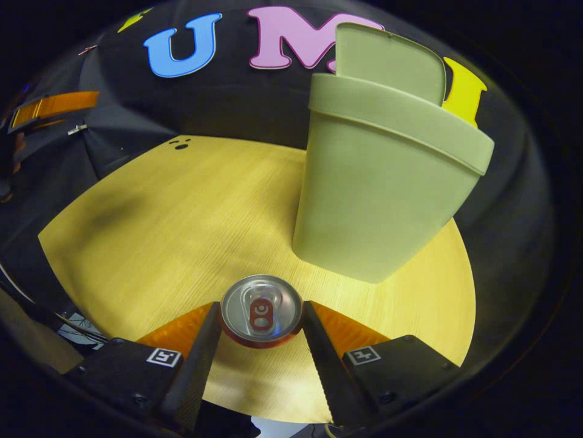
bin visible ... true
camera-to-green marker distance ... no green marker visible
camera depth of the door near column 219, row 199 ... not in view
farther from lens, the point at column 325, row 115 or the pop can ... the point at column 325, row 115
